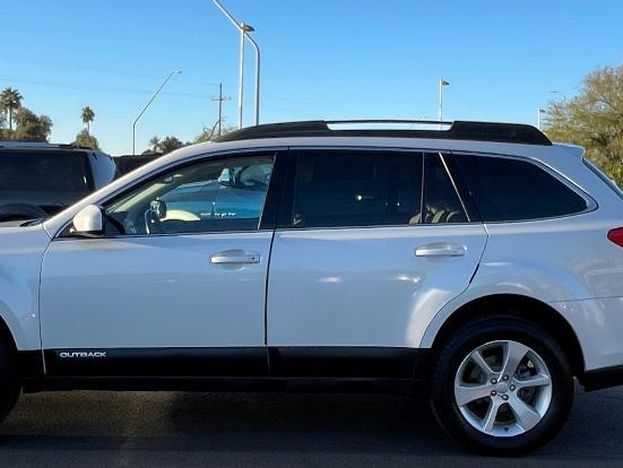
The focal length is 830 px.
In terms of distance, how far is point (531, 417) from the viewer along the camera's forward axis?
15.8ft

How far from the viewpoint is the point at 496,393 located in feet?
15.7

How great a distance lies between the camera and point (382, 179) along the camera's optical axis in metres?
4.90

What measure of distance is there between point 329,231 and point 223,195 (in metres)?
0.69

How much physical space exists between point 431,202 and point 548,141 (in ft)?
2.89

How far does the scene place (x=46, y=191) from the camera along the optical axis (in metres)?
10.4

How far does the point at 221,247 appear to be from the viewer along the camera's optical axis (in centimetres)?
469

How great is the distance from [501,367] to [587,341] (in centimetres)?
50

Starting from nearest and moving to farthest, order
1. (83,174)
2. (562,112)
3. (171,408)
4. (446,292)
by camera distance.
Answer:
(446,292) → (171,408) → (83,174) → (562,112)

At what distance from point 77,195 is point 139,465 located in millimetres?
6165

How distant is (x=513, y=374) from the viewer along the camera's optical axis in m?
4.79

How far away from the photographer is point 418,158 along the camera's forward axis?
195 inches

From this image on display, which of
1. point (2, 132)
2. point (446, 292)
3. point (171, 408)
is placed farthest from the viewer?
point (2, 132)

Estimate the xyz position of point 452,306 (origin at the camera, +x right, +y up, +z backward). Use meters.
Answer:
(0.79, -0.40, -4.70)

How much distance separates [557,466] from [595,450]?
0.41m

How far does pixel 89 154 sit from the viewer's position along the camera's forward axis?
412 inches

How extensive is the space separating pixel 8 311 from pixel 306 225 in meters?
1.75

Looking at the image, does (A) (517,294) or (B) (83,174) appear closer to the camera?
(A) (517,294)

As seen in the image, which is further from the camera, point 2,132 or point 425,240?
point 2,132

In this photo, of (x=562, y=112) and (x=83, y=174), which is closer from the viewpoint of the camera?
(x=83, y=174)

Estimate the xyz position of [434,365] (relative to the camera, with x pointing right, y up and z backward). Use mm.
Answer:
(691, -736, -4753)

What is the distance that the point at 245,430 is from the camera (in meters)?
5.26

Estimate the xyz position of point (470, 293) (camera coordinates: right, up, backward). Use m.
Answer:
(0.89, -0.33, -4.69)
